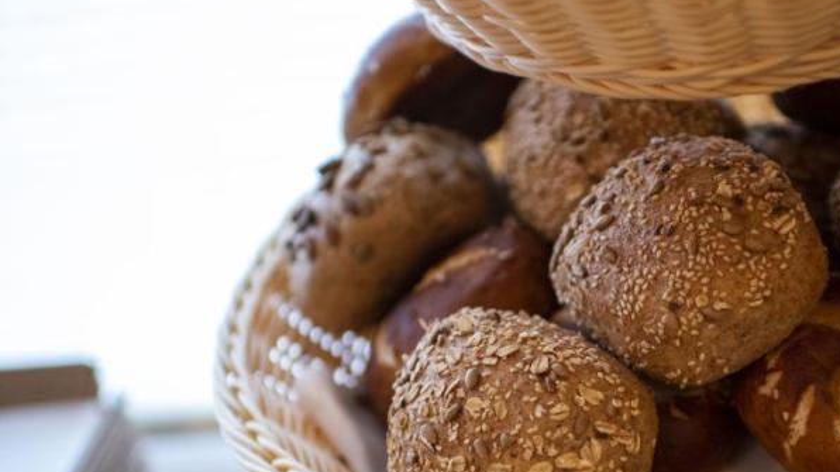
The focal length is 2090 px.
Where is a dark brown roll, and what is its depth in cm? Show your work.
Location: (689, 258)
Edge pixels: (556, 286), (816, 233)
Span in the image = √((816 − 556)² + (286 − 233)²) = 265 px
Physical span ≈ 9.0 cm
Distance from the camera = focal length × physical span ÷ span in the image = 2090 × 9.0 ÷ 265 = 71.0 cm
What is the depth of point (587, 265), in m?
0.730
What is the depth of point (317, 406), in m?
0.808
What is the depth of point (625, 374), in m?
0.716
